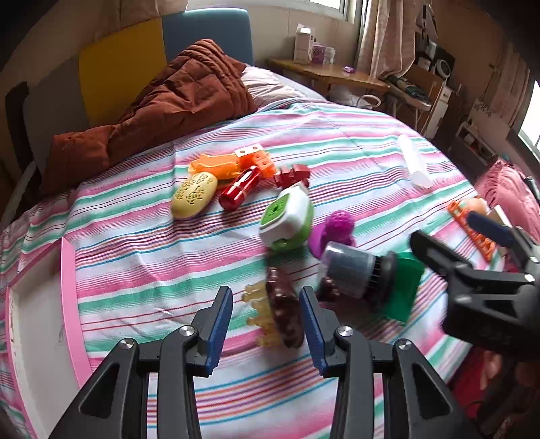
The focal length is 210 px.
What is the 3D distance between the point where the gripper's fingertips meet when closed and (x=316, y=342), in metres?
0.058

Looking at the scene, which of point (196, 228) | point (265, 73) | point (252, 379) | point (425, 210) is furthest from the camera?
point (265, 73)

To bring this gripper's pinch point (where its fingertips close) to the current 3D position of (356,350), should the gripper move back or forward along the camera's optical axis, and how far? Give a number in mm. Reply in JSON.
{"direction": "back", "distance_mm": 66}

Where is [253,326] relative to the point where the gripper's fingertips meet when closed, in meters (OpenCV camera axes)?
(-0.010, 0.043, 0.037)

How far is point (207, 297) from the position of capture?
181mm

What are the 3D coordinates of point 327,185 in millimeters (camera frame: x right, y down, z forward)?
(87, -71, 275)

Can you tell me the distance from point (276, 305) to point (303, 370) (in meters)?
0.074

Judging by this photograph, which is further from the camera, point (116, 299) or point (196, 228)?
point (196, 228)

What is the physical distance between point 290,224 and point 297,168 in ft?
0.346

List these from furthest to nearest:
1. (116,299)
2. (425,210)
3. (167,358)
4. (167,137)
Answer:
(167,137) > (425,210) > (116,299) > (167,358)

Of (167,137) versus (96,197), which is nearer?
(96,197)

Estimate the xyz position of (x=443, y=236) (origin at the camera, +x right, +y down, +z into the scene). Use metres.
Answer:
(0.273, 0.000, 0.232)

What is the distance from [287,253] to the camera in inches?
8.33

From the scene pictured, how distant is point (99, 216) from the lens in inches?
8.84

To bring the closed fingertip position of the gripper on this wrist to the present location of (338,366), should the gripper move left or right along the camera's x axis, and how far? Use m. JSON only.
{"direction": "right", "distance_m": 0.027}

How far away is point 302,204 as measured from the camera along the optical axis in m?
0.189

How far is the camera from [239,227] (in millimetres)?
229

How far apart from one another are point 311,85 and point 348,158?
0.661 metres

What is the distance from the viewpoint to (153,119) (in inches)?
11.20

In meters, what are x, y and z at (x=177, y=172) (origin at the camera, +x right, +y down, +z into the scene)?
(-0.129, -0.094, 0.275)

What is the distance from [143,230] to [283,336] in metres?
0.197

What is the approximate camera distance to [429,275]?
0.194 meters

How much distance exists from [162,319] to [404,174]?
420mm

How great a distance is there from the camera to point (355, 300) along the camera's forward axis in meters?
0.181

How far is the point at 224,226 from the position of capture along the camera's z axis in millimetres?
228

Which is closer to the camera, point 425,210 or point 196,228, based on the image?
point 196,228

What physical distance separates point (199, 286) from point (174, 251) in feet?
0.166
